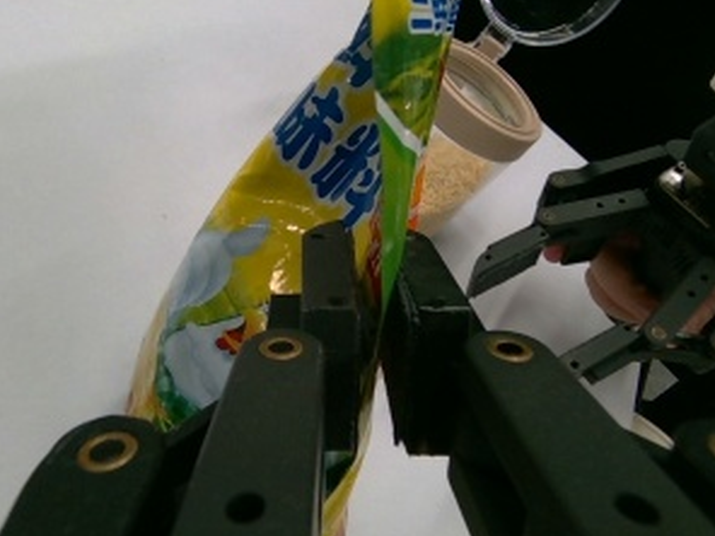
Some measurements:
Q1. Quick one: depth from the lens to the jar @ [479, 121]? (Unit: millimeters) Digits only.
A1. 255

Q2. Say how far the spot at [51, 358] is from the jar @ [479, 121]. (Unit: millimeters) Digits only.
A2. 209

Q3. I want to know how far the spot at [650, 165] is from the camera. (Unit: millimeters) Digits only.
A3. 248

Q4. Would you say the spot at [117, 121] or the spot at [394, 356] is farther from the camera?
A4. spot at [117, 121]

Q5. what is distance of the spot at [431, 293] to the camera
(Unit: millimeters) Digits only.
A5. 85

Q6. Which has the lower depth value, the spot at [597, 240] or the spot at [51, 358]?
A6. spot at [51, 358]

